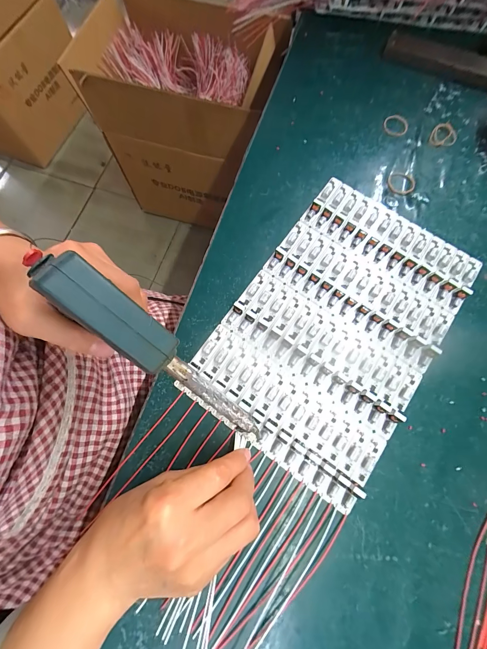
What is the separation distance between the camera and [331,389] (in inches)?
10.44

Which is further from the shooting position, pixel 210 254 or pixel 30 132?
pixel 30 132

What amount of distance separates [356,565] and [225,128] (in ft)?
2.69

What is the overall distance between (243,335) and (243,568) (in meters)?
0.20

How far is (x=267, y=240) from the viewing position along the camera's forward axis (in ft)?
1.01

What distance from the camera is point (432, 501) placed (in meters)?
0.24

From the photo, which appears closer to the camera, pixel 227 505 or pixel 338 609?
pixel 227 505

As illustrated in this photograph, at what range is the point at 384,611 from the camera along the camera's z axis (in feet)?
0.73

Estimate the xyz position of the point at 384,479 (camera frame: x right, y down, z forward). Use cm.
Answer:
(12.6, 13.9, 24.9)

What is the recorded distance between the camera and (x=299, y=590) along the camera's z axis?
224mm

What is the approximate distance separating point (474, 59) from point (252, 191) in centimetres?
33.1

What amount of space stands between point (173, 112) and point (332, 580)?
900 millimetres

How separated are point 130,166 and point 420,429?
1.09 m

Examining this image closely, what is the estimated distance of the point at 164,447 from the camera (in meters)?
0.25

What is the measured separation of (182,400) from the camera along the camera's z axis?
0.26m

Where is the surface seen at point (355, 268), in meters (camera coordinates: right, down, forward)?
(0.120, -0.060, 0.298)

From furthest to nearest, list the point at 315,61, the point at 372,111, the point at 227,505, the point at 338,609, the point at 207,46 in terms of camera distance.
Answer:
the point at 207,46 > the point at 315,61 > the point at 372,111 > the point at 338,609 > the point at 227,505

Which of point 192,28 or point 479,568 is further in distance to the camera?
point 192,28

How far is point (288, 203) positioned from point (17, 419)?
32.5 centimetres

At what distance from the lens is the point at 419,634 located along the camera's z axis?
22.0cm

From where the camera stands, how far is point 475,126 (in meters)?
0.35

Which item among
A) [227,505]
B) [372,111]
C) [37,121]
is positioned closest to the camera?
[227,505]

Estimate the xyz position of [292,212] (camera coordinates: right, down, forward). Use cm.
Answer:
(5.6, -12.9, 32.0)
